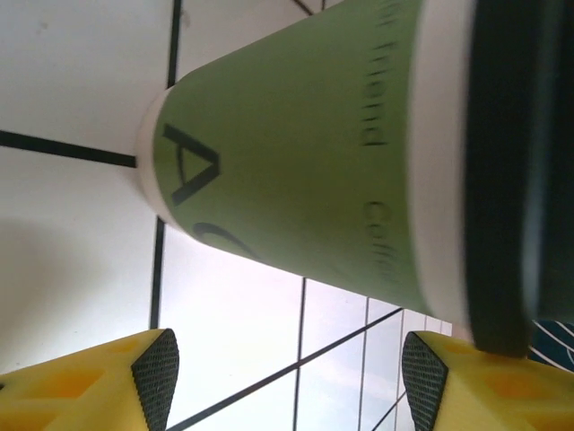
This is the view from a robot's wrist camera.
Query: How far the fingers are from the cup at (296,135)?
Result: 2.2 in
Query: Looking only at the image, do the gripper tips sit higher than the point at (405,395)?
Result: yes
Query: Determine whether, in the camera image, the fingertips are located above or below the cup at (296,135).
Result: below
